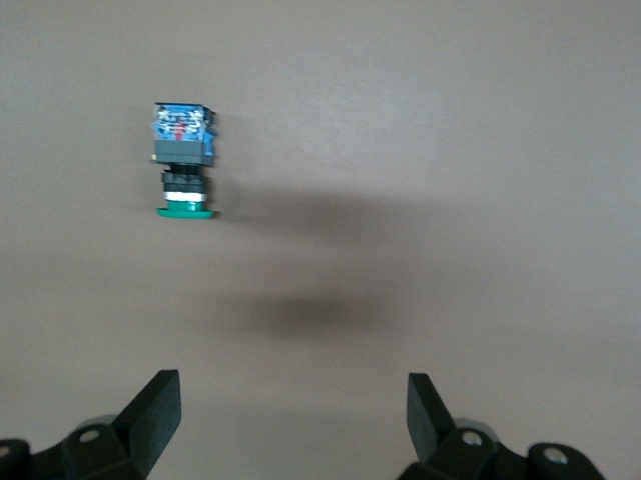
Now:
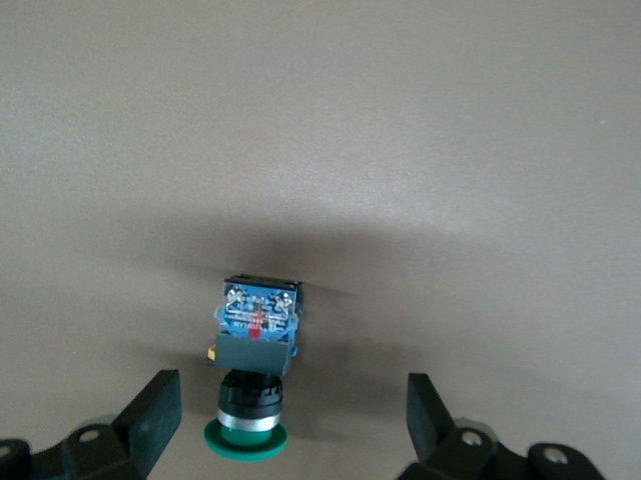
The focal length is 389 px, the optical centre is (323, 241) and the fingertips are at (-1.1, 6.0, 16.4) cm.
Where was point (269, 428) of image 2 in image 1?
[197, 200]
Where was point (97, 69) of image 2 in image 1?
out of view
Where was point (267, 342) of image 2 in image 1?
[189, 142]
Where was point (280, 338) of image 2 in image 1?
[197, 138]
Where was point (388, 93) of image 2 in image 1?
out of view
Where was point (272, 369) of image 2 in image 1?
[193, 159]
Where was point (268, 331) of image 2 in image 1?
[188, 134]
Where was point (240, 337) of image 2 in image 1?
[171, 141]
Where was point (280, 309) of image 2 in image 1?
[194, 119]
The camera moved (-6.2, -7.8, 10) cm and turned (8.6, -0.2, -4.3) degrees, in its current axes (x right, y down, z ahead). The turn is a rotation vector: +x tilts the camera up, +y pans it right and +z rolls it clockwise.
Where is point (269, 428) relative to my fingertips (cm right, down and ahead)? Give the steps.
Match in image 1: (197, 200)
Lens distortion: small
With the camera's turn undone = (197, 200) rotated by (-8.6, 0.2, 4.3) degrees = (201, 249)
Disparity in y = 249 - 428 = -179 px
Pixels from centre = 249 - 241 = 8 px
Depth = (focal length * move down - pixels from centre * move ahead) / disparity = (389 * (-7.8) - 8 * 10) / (-179) = (-3034.2 - 80) / (-179) = -3114.2 / (-179) = 17.4 cm
Right of the camera = (x - centre x) * depth / focal length = (269 - 323) * 17.4 / 389 = -2.4 cm
Down from the camera = (y - centre y) * depth / focal length = (428 - 241) * 17.4 / 389 = 8.4 cm
From the fingertips = (right, down, depth) - fingertips = (-2.4, 8.4, 17.4) - (-1.1, 6.0, 16.4) = (-1.3, 2.4, 1.0) cm
Is that point where the fingertips would close? no
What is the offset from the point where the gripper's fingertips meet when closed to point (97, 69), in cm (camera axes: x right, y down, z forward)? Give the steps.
Match in image 1: out of view, so can't triangulate
Depth by eye ≈ 19.4 cm
Right of the camera ≈ -11.4 cm
Down from the camera ≈ -8.7 cm
From the fingertips = (right, down, depth) - fingertips = (-11.4, -8.7, 19.4) - (-1.1, 6.0, 16.4) = (-10.3, -14.7, 3.0) cm
Is that point where the fingertips would close? no
